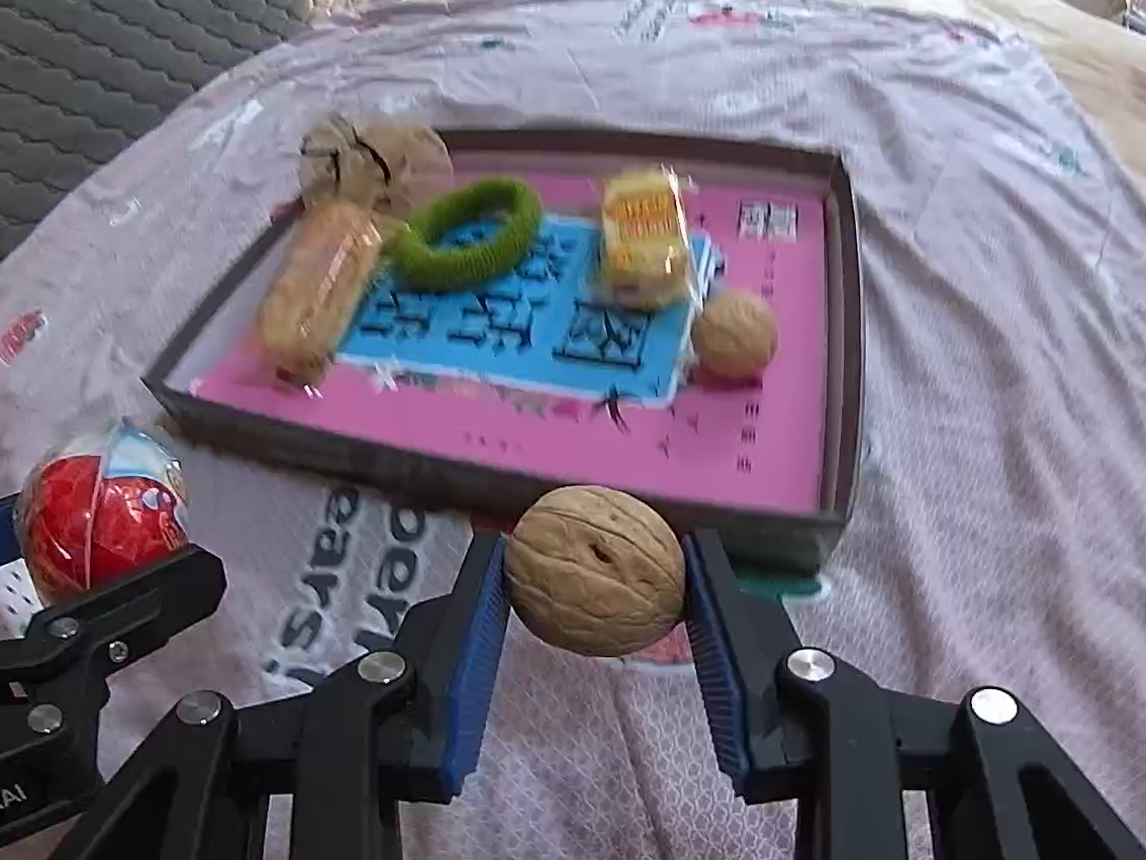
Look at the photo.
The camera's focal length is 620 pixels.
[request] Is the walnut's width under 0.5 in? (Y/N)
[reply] N.
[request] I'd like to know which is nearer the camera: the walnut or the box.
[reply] walnut
